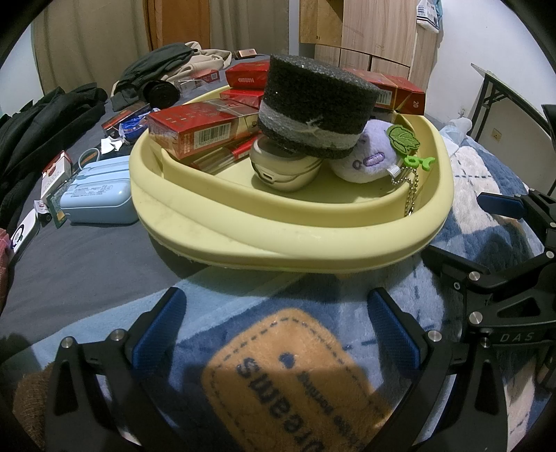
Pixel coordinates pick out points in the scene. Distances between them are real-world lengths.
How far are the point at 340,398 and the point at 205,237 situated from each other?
0.309 ft

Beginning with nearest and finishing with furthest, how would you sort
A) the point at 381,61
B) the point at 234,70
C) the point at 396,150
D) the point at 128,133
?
1. the point at 396,150
2. the point at 234,70
3. the point at 128,133
4. the point at 381,61

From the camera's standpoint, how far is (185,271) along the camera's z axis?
11.5cm

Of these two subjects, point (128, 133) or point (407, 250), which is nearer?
point (407, 250)

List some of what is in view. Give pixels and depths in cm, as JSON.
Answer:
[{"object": "lilac plush keychain", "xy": [368, 163], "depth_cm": 12.1}, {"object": "pale yellow basin", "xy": [278, 240], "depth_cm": 7.8}, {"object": "cream case", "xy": [281, 170], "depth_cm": 11.7}, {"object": "light blue case", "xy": [94, 198], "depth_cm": 12.4}, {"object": "dark foam cylinder", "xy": [316, 104], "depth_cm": 8.2}]

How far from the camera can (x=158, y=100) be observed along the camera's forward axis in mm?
263

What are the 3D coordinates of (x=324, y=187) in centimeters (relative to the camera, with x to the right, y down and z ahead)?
(3.6, -2.8, 13.9)

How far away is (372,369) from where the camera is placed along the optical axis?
0.08 m

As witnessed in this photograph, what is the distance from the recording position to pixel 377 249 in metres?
0.08

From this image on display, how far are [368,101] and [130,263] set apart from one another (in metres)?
0.17

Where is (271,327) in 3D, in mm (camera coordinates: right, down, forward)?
(0, 45, 93)

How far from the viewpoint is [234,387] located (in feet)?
0.25

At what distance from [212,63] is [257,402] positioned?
0.56 metres

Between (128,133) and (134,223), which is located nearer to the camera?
(134,223)

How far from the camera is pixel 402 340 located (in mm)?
70

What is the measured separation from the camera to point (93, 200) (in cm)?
12.4

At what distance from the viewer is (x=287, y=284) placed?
0.11 meters

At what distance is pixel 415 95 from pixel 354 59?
183.9cm
